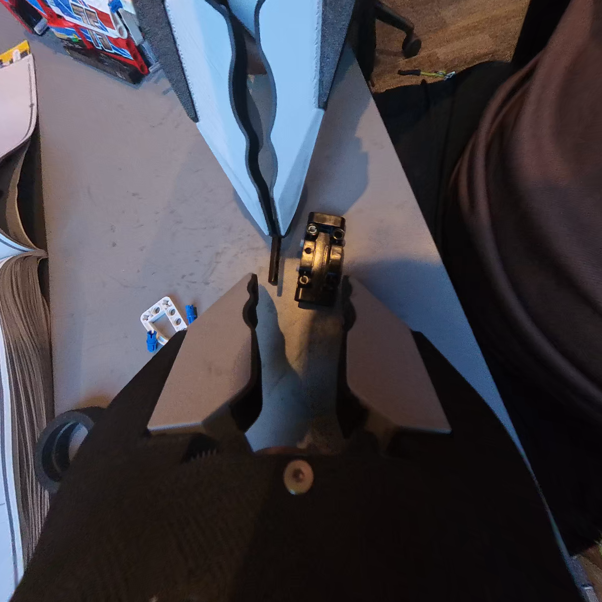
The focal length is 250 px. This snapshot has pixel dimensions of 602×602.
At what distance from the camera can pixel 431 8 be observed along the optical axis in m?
1.069

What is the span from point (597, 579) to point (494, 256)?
951 millimetres

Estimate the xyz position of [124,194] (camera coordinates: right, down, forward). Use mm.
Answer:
(-138, -83, 197)

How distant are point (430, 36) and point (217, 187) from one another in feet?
4.740

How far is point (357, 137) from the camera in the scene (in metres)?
0.178

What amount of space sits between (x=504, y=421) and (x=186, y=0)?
0.232 metres

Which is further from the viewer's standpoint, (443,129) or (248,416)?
(443,129)

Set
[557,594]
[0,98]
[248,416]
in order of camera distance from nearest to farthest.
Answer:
[557,594]
[248,416]
[0,98]

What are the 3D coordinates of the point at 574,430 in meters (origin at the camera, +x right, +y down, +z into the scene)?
(0.201, 0.095, 0.186)

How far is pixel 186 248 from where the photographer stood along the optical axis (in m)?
0.178

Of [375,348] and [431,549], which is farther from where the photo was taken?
[375,348]

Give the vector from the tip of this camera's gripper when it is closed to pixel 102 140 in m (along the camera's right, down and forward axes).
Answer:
(-0.169, -0.122, 0.062)

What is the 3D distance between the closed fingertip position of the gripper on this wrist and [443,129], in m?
0.241

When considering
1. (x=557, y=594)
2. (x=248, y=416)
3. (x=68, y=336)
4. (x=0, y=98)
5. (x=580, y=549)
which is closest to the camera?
(x=557, y=594)

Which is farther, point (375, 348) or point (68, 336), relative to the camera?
point (68, 336)

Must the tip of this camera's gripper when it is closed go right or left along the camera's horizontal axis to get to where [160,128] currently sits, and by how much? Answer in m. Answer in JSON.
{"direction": "left", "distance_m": 0.115}

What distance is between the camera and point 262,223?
14.9 cm

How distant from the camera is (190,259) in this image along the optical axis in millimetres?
175

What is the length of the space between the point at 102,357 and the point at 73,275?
6.9 cm

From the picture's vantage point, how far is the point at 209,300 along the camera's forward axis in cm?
16.6

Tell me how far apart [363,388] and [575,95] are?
20.2 centimetres

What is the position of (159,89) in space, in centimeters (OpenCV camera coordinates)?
(-12.3, -18.3, 21.9)

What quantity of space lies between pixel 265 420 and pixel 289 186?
5.07 inches

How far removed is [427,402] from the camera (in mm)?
68

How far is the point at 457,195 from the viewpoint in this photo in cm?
21.0

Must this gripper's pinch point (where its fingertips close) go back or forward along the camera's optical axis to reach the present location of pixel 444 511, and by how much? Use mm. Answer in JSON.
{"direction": "back", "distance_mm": 107}

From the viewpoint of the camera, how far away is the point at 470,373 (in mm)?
133
